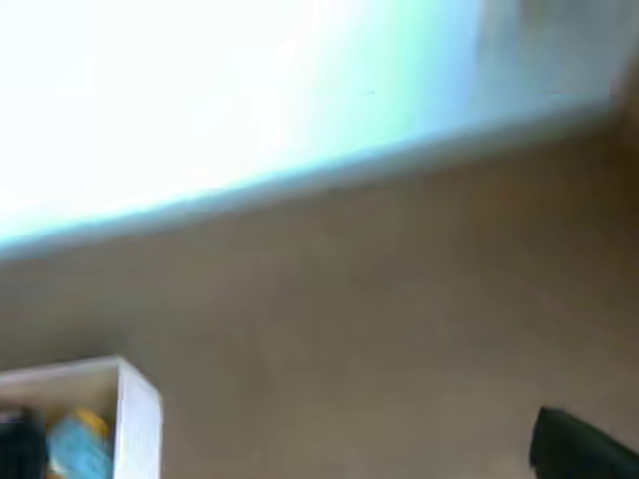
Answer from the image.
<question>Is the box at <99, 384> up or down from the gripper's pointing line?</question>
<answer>down</answer>
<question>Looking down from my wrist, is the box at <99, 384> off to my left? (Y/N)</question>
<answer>Y</answer>
